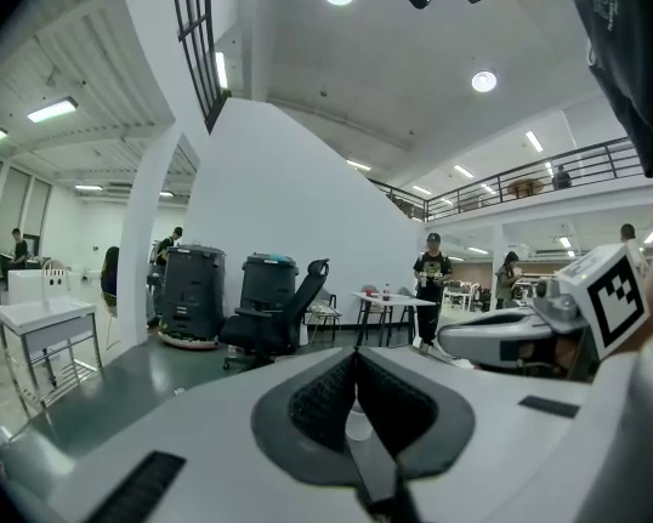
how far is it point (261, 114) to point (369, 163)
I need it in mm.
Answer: 5969 millimeters
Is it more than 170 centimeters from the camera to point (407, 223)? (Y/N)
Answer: Y
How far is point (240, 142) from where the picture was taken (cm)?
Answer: 245.0 centimeters
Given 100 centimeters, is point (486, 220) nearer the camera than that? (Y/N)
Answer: N
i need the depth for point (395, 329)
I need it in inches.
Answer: 120.8 inches
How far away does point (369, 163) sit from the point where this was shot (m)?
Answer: 7.341 meters
